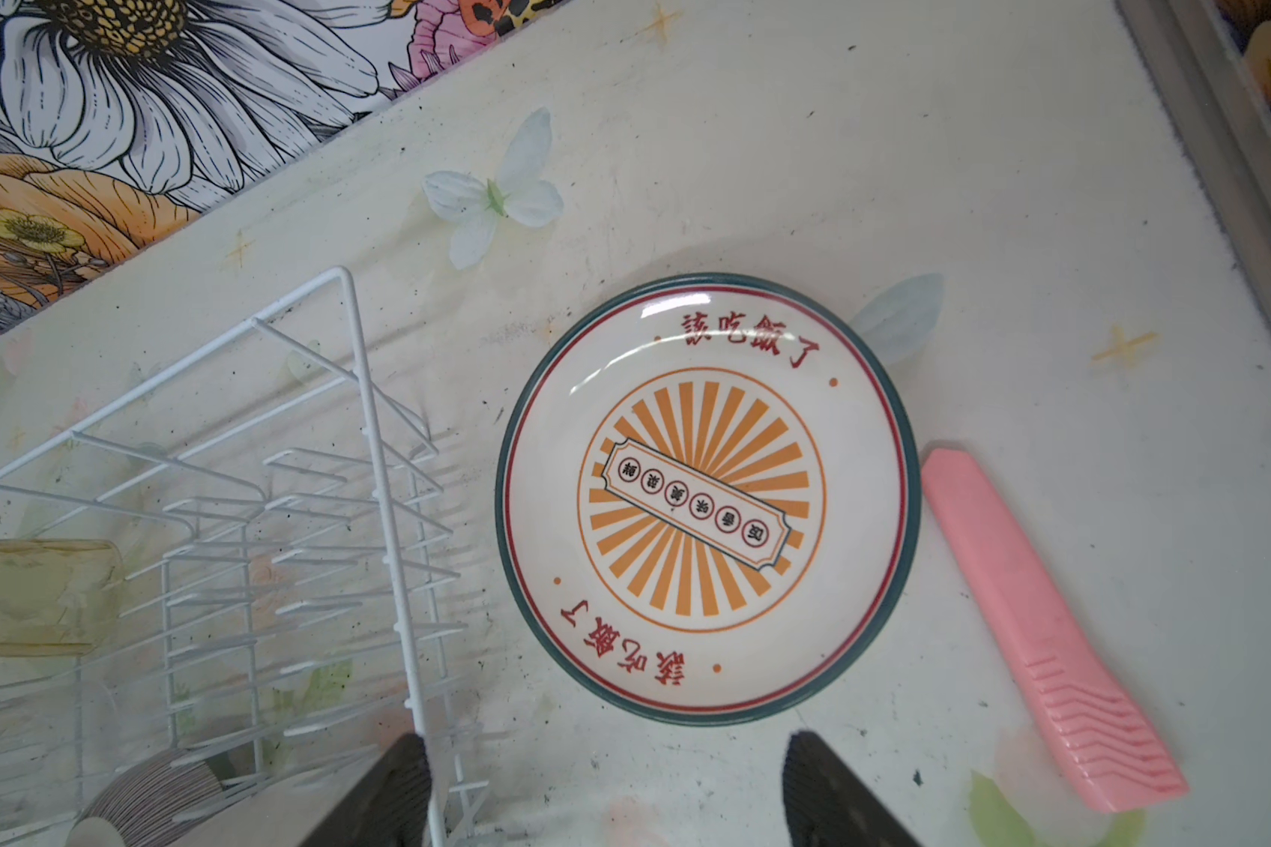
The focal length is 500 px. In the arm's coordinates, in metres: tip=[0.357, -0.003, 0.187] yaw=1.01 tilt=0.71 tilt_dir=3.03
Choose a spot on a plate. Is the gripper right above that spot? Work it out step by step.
Plate: at (707, 479)
Where the gripper would land: (717, 638)
Offset right in the image ≈ -0.002 m
Offset up in the image ≈ 0.072 m
Image right, in the arm's axes = (cos(yaw), sin(yaw)) = (cos(1.01), sin(1.01)) = (0.532, 0.847)
Image up, in the arm's axes = (-sin(yaw), cos(yaw)) = (-0.847, 0.532)
Move = offset right × image right + offset up × image up = -0.002 × (0.532, 0.847) + 0.072 × (-0.847, 0.532) = (-0.062, 0.037) m
Goal = tip + move = (0.357, -0.003) + (-0.062, 0.037) = (0.295, 0.034) m
Distance to move = √((-0.062)² + 0.037²) = 0.072 m
Lined up (within 0.02 m)? 0.072 ≥ 0.02, so no
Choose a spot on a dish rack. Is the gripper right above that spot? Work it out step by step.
Dish rack: at (273, 513)
Where the gripper would land: (717, 638)
Offset right in the image ≈ -0.326 m
Offset up in the image ≈ 0.068 m
Image right, in the arm's axes = (cos(yaw), sin(yaw)) = (cos(1.01), sin(1.01)) = (0.532, 0.847)
Image up, in the arm's axes = (-sin(yaw), cos(yaw)) = (-0.847, 0.532)
Move = offset right × image right + offset up × image up = -0.326 × (0.532, 0.847) + 0.068 × (-0.847, 0.532) = (-0.231, -0.240) m
Goal = tip + move = (0.357, -0.003) + (-0.231, -0.240) = (0.126, -0.243) m
Distance to move = √((-0.231)² + (-0.240)²) = 0.333 m
Lined up (within 0.02 m)? 0.333 ≥ 0.02, so no
